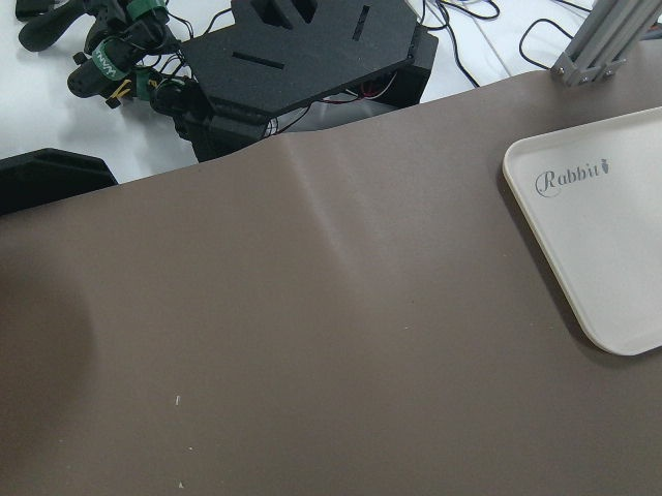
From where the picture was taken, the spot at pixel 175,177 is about 441 millimeters away.
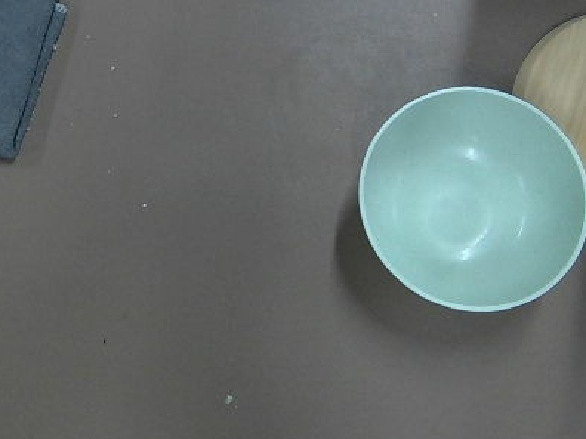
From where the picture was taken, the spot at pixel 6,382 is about 442 millimeters away.
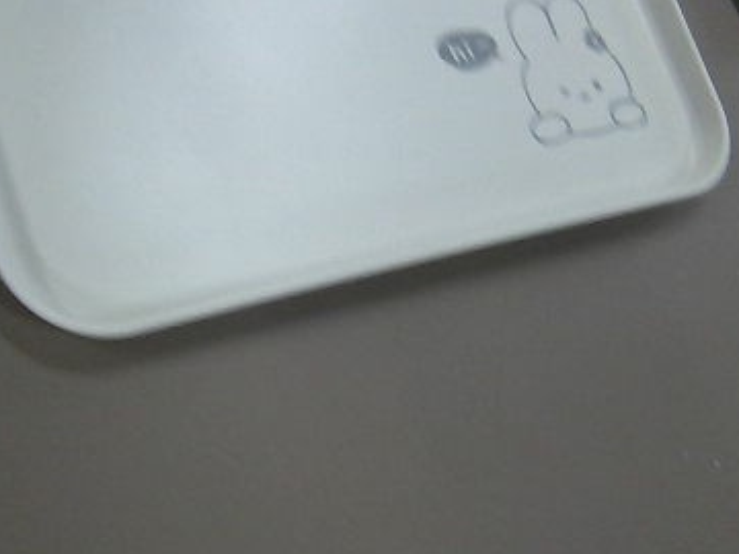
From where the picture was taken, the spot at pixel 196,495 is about 293 millimeters away.
